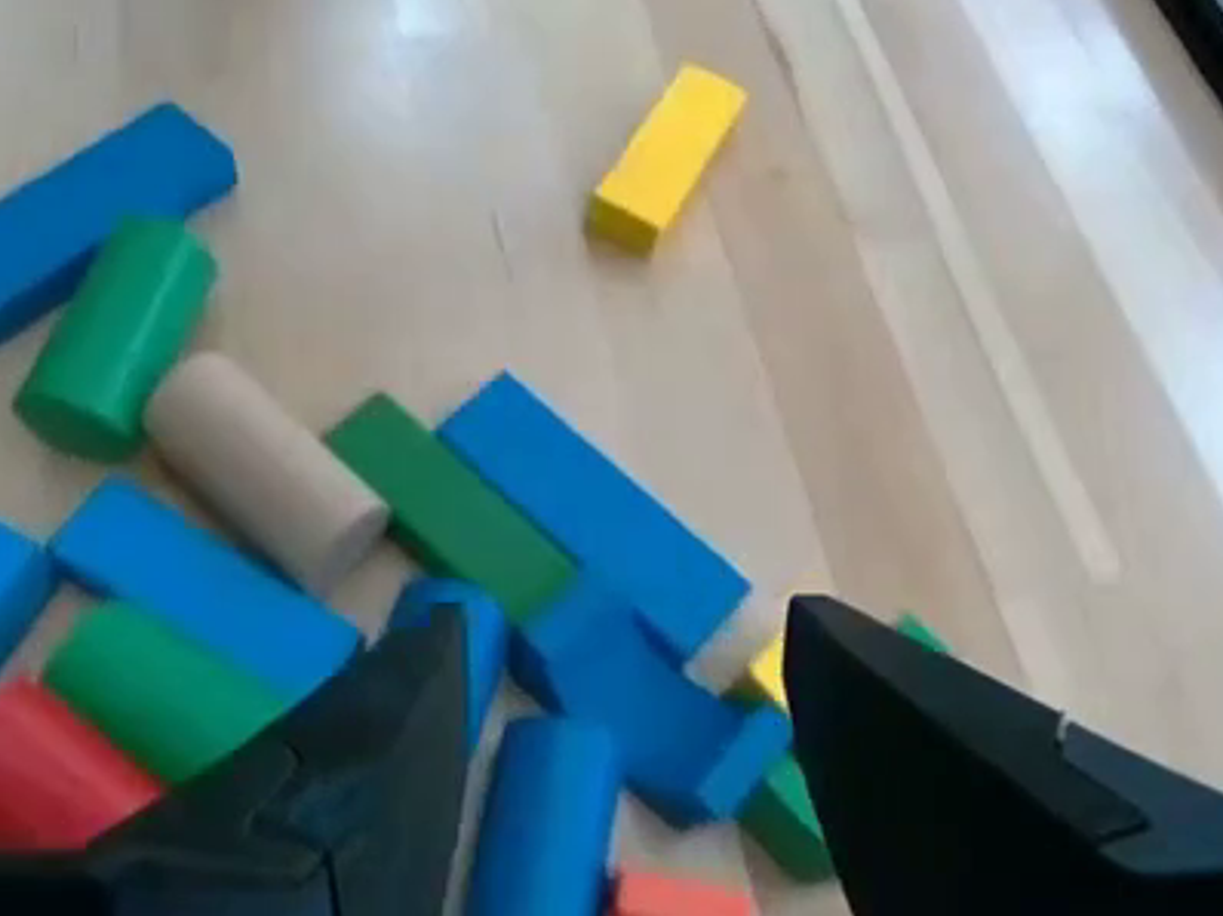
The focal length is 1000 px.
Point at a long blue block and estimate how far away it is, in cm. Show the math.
Pixel: (613, 527)
Endpoints: (473, 395), (717, 625)
Span in pixels = √((717 − 473)² + (625 − 395)²) = 335 px
True span ≈ 8.9 cm
Distance from the camera = focal length × true span ÷ span in pixels = 1000 × 8.9 ÷ 335 = 26.6 cm
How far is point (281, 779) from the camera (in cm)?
6.7
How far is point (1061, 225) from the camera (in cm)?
36.5
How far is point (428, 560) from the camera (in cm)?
25.7
